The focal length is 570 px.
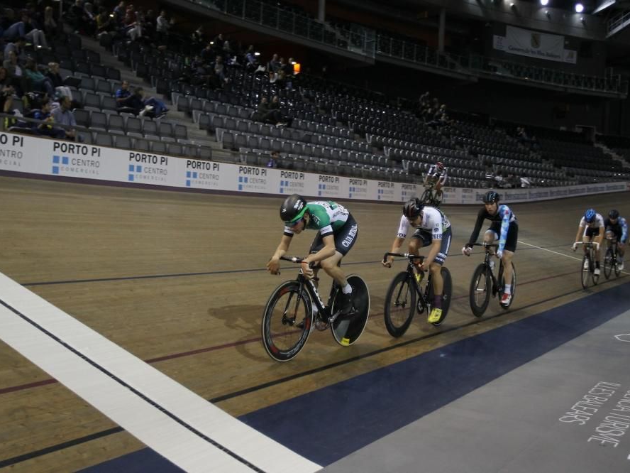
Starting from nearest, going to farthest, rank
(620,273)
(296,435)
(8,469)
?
(8,469)
(296,435)
(620,273)

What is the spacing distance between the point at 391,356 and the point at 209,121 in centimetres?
1005

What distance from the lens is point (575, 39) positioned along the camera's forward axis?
33.4m

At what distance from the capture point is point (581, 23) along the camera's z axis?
33049mm

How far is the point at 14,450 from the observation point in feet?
7.51

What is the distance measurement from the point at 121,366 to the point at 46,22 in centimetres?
1028

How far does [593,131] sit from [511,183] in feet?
56.8

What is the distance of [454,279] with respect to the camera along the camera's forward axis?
25.1ft

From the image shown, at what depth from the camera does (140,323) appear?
390cm

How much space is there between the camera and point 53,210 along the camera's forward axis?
6.60 metres

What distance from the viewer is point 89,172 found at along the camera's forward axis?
9.07 metres

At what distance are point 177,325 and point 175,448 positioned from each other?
5.47 ft

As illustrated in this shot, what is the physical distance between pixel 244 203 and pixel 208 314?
639 cm

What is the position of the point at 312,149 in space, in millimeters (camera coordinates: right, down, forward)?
(-66, -2280, 14891)

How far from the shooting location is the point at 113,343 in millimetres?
3449

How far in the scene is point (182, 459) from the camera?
7.68ft

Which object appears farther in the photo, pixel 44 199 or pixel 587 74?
pixel 587 74

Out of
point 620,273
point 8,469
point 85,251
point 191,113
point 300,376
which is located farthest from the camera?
point 191,113

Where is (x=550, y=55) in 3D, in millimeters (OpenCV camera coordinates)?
(13490, -10360, 32770)

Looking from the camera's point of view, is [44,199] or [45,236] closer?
[45,236]

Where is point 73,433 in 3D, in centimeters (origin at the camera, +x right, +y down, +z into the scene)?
(-106, 86, 247)

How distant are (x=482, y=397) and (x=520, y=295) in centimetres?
429
